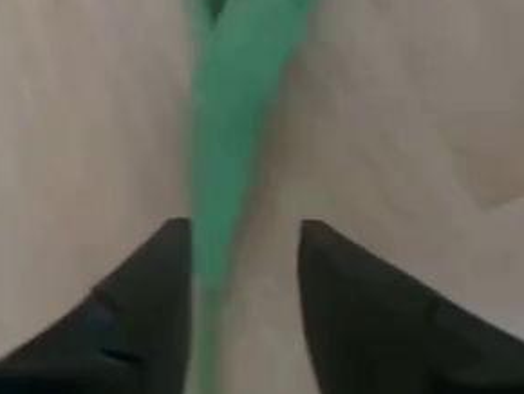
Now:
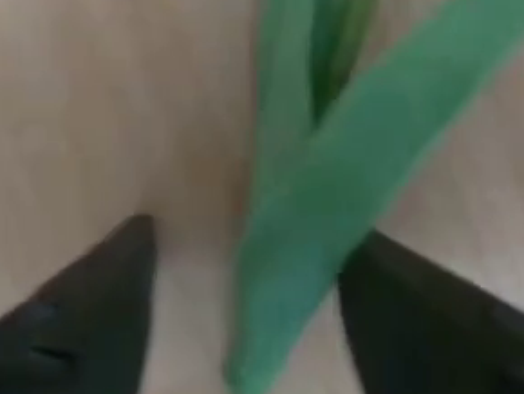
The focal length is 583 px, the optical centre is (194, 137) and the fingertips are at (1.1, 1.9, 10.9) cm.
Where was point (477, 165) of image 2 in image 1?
[378, 72]
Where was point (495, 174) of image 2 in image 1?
[393, 77]
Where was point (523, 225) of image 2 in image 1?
[421, 116]
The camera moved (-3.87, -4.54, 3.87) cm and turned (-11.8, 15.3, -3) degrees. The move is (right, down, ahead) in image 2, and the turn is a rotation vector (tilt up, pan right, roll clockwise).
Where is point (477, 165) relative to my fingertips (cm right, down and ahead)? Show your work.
Same point in image 1: (378, 72)
Lens distortion: small
Without the rotation = (378, 72) rotated by (11.8, -15.3, 3) degrees = (227, -43)
Shift in x = 227 - 477 = -250 px
Pixels from centre = 227 - 194 = 33 px
Depth = (focal length * move right - pixels from centre * move ahead) / shift = (583 * (-3.87) - 33 * 3.87) / (-250) = (-2256.21 - 127.71) / (-250) = -2383.92 / (-250) = 9.5 cm
Right of the camera = (x - centre x) * depth / focal length = (477 - 194) * 9.5 / 583 = 4.6 cm
Down from the camera = (y - centre y) * depth / focal length = (165 - 137) * 9.5 / 583 = 0.5 cm
From the fingertips = (right, down, depth) - fingertips = (4.6, 0.5, 9.5) - (1.1, 1.9, 10.9) = (3.5, -1.4, -1.4) cm
If I closed now, would that point be between the fingertips? maybe
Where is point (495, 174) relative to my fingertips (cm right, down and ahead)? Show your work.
Same point in image 1: (393, 77)
Lens distortion: small
Without the rotation = (393, 77) rotated by (11.8, -15.3, 3) degrees = (240, -36)
Shift in x = 240 - 495 = -255 px
Pixels from centre = 240 - 194 = 46 px
Depth = (focal length * move right - pixels from centre * move ahead) / shift = (583 * (-3.87) - 46 * 3.87) / (-255) = (-2256.21 - 178.02) / (-255) = -2434.23 / (-255) = 9.5 cm
Right of the camera = (x - centre x) * depth / focal length = (495 - 194) * 9.5 / 583 = 4.9 cm
Down from the camera = (y - centre y) * depth / focal length = (174 - 137) * 9.5 / 583 = 0.6 cm
From the fingertips = (right, down, depth) - fingertips = (4.9, 0.6, 9.5) - (1.1, 1.9, 10.9) = (3.8, -1.3, -1.4) cm
If I closed now, would that point be between the fingertips? maybe
